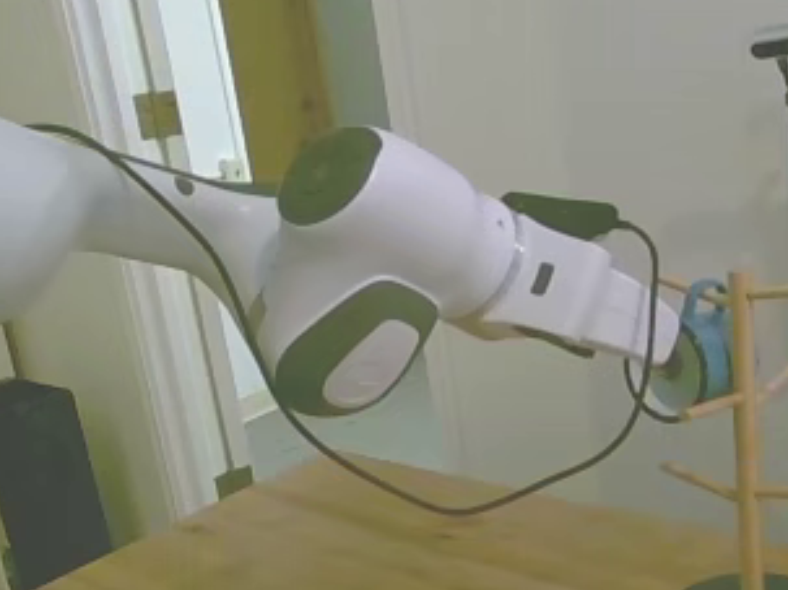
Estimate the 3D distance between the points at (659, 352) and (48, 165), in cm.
38.8
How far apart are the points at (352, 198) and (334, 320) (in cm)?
7.5
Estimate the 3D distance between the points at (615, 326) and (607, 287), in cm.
2.5
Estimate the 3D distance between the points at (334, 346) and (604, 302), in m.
0.176
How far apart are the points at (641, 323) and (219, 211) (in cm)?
28.1
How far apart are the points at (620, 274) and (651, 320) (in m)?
0.040
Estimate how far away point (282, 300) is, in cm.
60.0
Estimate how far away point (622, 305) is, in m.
0.651
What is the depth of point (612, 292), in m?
0.650
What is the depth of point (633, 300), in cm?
65.5
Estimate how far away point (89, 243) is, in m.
0.595
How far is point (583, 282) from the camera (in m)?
0.634
